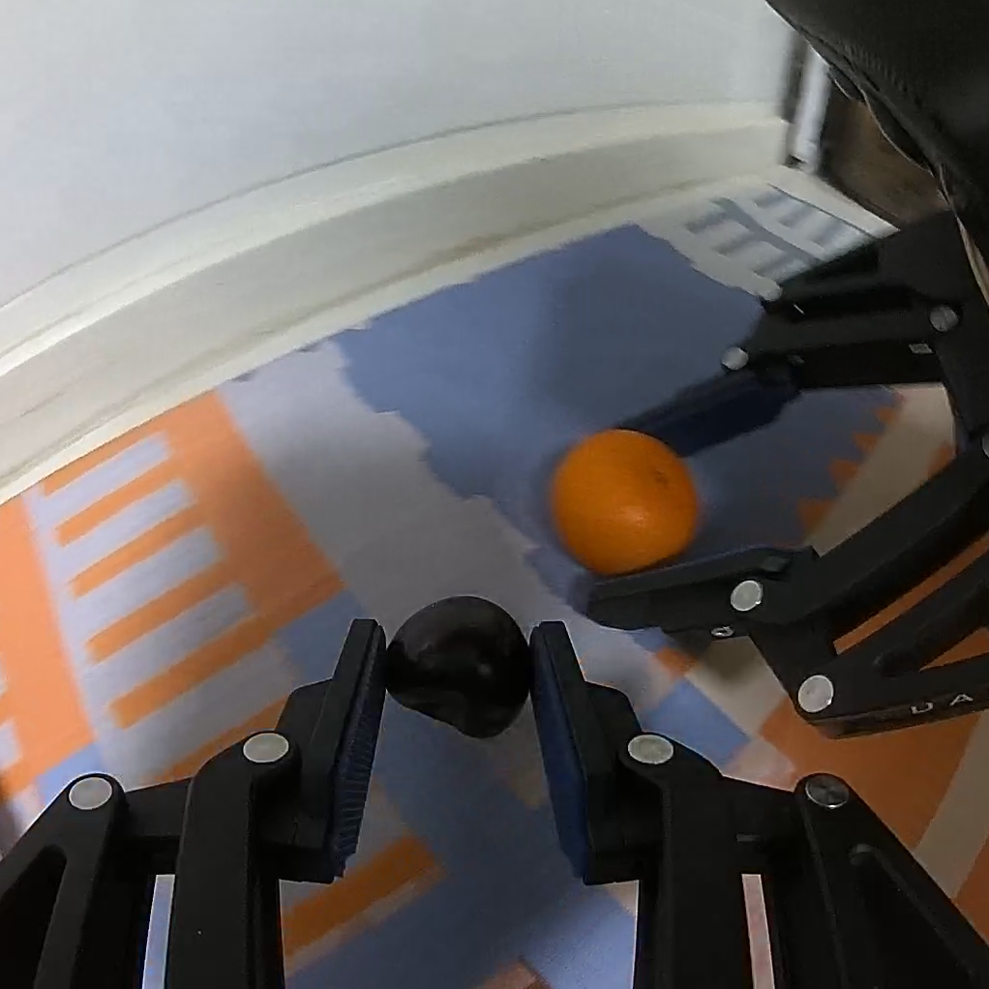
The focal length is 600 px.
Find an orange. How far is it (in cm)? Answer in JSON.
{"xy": [622, 497], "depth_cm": 14.3}
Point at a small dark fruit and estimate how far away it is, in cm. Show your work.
Location: (460, 674)
Endpoints: (435, 720), (491, 601)
Size in the image = sqrt((491 - 435)^2 + (720 - 601)^2) = 132 px
Actual size: about 2.7 cm
Depth = focal length * actual size / size in the image = 600 * 2.7 / 132 = 12.3 cm
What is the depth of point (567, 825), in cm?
7.6
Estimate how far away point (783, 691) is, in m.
0.14
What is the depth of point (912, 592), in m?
0.15
